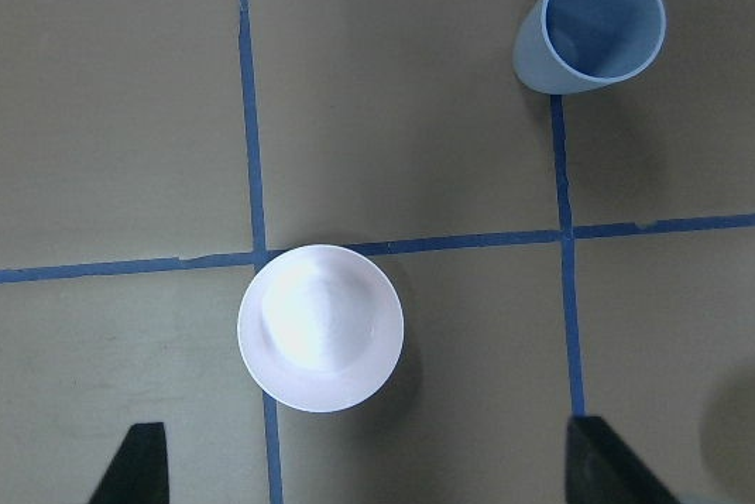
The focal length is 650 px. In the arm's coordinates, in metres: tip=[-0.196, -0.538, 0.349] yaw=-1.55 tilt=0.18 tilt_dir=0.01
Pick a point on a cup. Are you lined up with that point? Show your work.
Cup: at (594, 30)
Spot straight below the gripper: (331, 303)
Gap right in the image ~ 0.194 m
Gap up in the image ~ 0.198 m
Image right, in the arm's axes = (cos(yaw), sin(yaw)) = (cos(-1.55), sin(-1.55)) = (0.021, -1.000)
Image up, in the arm's axes = (-sin(yaw), cos(yaw)) = (1.000, 0.021)
Move = gap right * image right + gap up * image up = 0.194 * (0.021, -1.000) + 0.198 * (1.000, 0.021) = (0.202, -0.190) m
Goal = tip + move = (-0.196, -0.538) + (0.202, -0.190) = (0.006, -0.728) m
Distance to move = sqrt(0.202**2 + (-0.190)**2) = 0.277 m
Lined up (within 0.02 m)? 0.277 >= 0.02, so no
